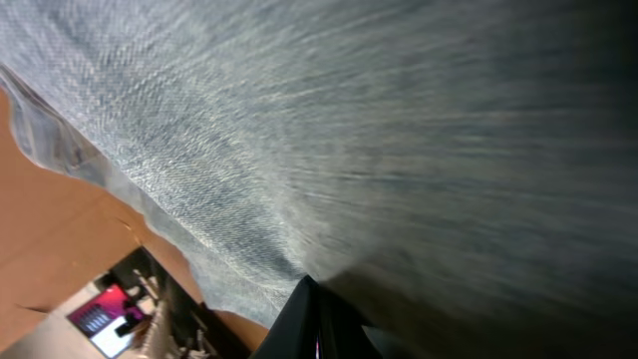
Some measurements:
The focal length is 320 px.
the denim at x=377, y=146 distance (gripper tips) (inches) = 2.2
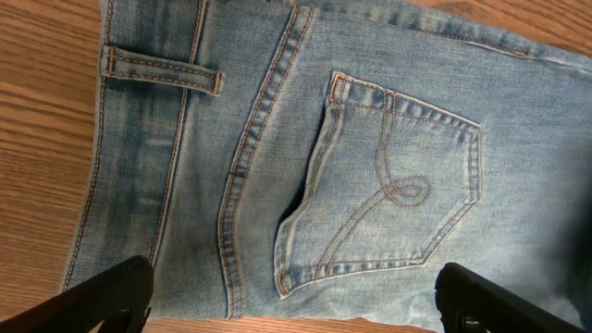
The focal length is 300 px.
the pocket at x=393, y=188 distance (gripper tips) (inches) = 5.1
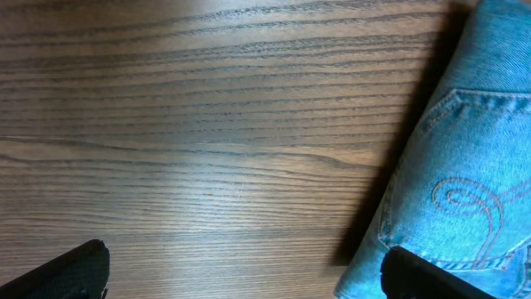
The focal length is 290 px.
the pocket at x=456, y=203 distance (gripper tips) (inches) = 6.1
